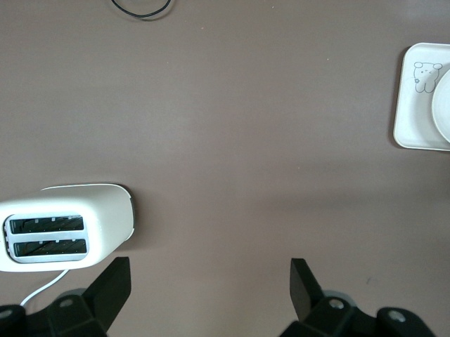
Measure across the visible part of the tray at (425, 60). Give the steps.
Physical size ≈ 22.7 cm
Edges: (421, 43), (421, 149)
Size in pixels = 149 - 43 = 106 px
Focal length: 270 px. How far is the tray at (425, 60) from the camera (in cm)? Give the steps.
Depth = focal length * physical size / size in pixels = 270 * 22.7 / 106 = 57.8 cm
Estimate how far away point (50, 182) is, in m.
0.61
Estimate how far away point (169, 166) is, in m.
0.61
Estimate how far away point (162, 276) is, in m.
0.63
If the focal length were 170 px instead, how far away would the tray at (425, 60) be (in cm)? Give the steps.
Depth = focal length * physical size / size in pixels = 170 * 22.7 / 106 = 36.4 cm
